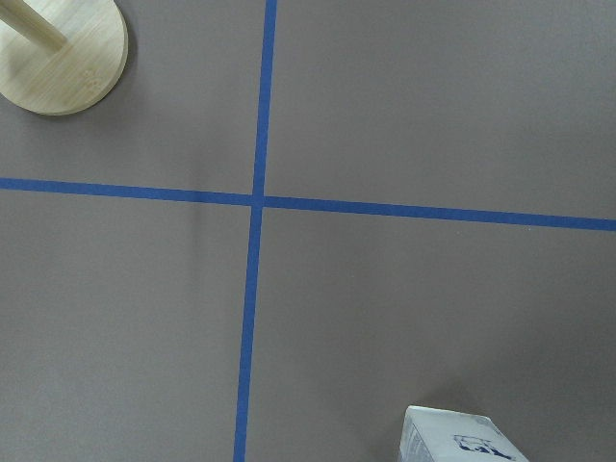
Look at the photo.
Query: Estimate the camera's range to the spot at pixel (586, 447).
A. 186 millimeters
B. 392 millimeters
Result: B
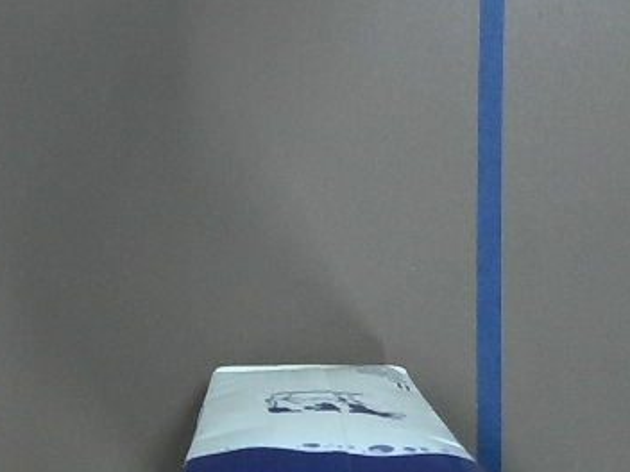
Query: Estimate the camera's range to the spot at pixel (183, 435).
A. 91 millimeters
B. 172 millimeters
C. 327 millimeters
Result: C
